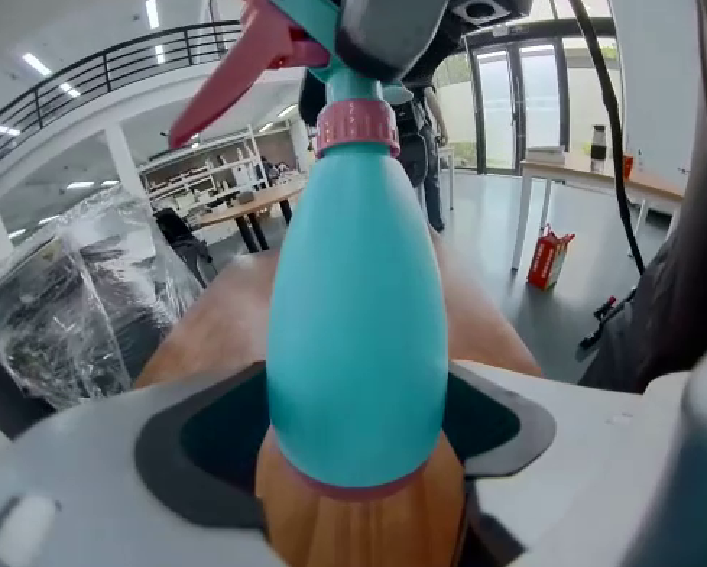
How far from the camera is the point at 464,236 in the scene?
187.7cm

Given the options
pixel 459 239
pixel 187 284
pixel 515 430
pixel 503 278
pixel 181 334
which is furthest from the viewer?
pixel 459 239

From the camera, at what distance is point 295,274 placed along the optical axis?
0.079m

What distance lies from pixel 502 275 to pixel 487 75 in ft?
13.151

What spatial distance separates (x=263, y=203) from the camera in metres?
1.313

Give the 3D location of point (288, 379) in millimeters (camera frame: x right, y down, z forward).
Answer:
(-26, 39, 83)

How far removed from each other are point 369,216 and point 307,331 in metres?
0.046

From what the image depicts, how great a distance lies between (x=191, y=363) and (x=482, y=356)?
0.414 metres

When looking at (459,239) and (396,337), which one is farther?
(459,239)

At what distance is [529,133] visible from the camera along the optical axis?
2563 mm

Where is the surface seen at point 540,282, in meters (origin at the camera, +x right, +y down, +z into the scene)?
(1.164, 0.025, 1.125)

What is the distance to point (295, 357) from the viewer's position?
80 mm

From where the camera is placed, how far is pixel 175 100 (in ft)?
6.367

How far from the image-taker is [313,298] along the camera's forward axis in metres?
0.076

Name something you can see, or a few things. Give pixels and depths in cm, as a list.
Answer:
- bottle (357, 314): 7.2 cm
- pink collar (357, 126): 6.8 cm

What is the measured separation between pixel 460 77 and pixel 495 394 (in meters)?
5.173

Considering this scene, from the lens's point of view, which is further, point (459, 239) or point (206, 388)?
point (459, 239)

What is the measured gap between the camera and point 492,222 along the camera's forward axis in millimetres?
2004
